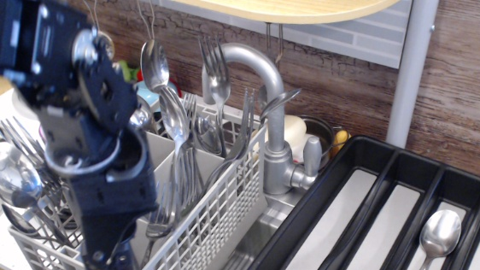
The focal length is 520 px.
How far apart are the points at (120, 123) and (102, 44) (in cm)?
4.9
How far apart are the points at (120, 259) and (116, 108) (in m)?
0.099
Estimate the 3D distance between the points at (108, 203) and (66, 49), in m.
0.112
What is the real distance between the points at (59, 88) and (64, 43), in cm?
2.0
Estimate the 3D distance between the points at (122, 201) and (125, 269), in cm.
4.9
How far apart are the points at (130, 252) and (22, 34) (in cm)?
16.0
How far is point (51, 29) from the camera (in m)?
0.212
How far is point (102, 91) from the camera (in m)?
0.274
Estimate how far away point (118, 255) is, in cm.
32.2
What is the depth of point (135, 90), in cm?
29.2
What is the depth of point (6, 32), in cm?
19.6
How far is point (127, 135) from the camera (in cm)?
30.2
